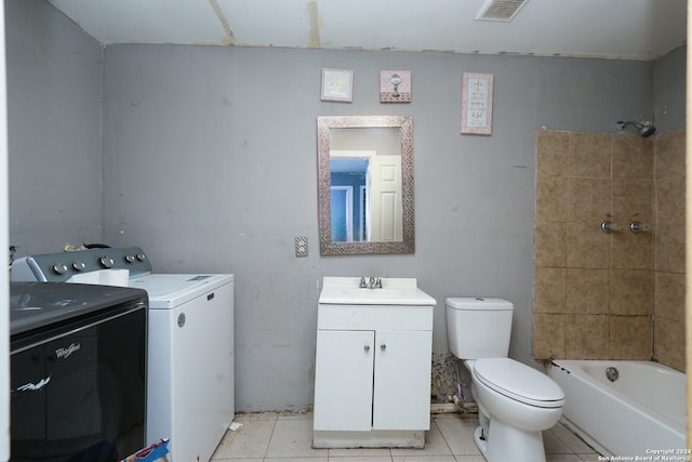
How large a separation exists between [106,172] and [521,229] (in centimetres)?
251

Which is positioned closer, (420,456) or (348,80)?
(420,456)

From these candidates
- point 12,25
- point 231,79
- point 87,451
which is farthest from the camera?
point 231,79

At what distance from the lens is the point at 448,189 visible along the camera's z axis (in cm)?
182

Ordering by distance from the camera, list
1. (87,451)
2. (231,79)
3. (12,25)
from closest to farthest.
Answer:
(87,451)
(12,25)
(231,79)

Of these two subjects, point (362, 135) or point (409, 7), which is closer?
point (409, 7)

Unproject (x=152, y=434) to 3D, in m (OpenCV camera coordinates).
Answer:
(-0.69, 0.72, 1.06)

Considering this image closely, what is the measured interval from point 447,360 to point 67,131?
243 centimetres

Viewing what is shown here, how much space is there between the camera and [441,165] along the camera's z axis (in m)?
1.82

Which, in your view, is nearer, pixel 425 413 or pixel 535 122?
pixel 425 413

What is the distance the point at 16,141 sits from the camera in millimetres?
1249

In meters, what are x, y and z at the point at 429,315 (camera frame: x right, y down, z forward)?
(0.41, 0.41, 1.44)

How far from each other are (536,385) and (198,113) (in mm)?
2249

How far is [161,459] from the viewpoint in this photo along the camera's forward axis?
1027 mm

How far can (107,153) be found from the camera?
1744mm

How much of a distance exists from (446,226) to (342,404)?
113cm

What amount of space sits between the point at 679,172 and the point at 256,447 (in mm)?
2743

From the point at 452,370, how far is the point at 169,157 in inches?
83.7

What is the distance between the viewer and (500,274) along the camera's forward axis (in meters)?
1.83

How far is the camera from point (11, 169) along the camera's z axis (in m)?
1.22

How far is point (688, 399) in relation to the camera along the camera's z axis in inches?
19.4

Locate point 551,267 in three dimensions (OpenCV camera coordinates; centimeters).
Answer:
(126, 23, 182)

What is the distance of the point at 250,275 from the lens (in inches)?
70.0
